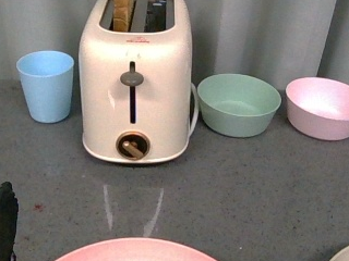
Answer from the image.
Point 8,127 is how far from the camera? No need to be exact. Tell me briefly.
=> 61 centimeters from the camera.
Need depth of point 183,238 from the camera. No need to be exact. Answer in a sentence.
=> It's about 46 centimeters away.
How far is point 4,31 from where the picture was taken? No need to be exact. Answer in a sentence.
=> It's roughly 69 centimeters from the lens.
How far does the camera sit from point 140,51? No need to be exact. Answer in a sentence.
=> It's roughly 45 centimeters from the lens.
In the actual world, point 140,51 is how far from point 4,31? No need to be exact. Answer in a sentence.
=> It's about 35 centimeters.
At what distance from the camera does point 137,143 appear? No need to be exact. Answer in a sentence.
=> The camera is 51 centimeters from point 137,143.
